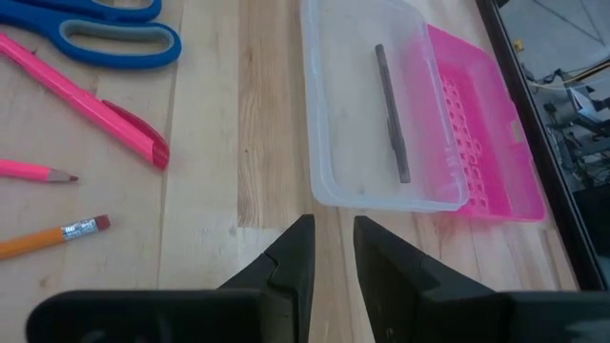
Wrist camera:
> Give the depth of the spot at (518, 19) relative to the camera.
~301.6 cm
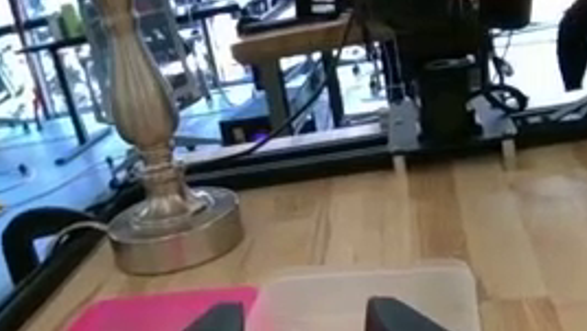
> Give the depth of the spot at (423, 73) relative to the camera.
~72.3 cm
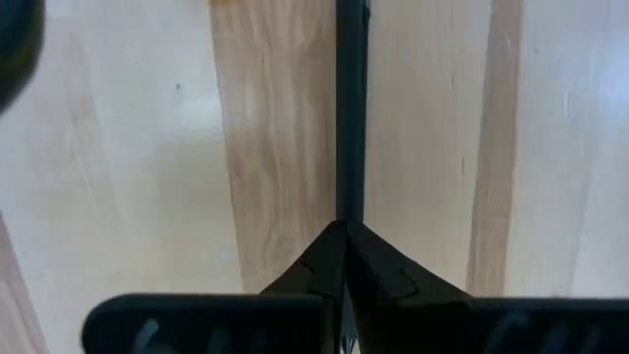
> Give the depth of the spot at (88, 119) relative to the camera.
~10.8 cm
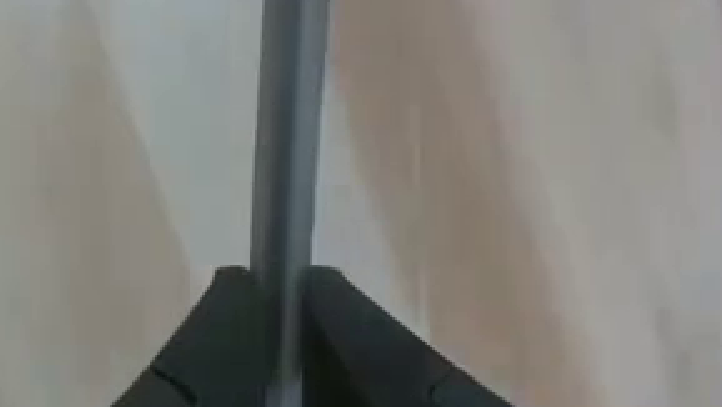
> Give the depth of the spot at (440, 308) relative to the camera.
~19.4 cm
